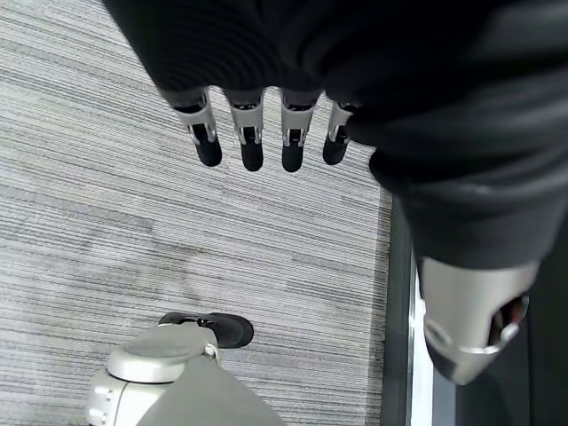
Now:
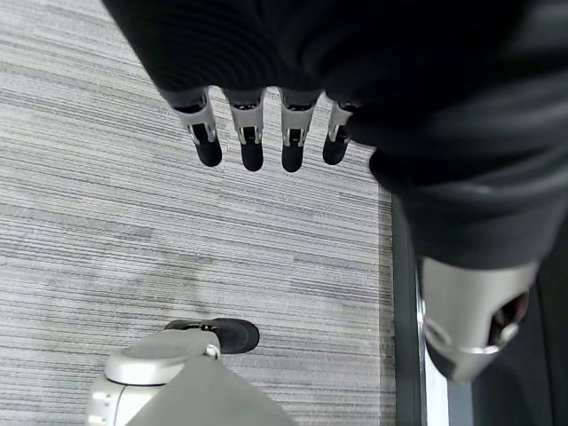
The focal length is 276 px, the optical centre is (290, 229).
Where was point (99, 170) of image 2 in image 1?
[104, 158]
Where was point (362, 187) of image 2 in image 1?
[364, 192]
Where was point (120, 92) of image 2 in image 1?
[129, 81]
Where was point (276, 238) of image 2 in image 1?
[276, 237]
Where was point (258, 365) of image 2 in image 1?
[251, 360]
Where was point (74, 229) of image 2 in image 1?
[76, 216]
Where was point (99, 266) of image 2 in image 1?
[99, 254]
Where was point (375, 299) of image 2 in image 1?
[369, 303]
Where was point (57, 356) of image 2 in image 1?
[52, 340]
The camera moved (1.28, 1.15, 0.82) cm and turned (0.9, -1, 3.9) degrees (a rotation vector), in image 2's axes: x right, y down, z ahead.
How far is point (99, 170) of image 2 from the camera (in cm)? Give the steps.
Same point in image 1: (104, 158)
Lens distortion: small
With the camera's turn undone = (104, 158) rotated by (-0.9, 1, -3.9) degrees = (107, 176)
Shift in x = 107 - 99 = 8 px, too small to triangulate
Depth: about 59.9 cm
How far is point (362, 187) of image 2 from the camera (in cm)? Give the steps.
Same point in image 1: (364, 192)
Lens distortion: small
With the camera's turn undone = (364, 192) rotated by (-0.9, 1, -3.9) degrees = (366, 191)
Shift in x = 366 - 362 = 4 px, too small to triangulate
Depth: about 79.7 cm
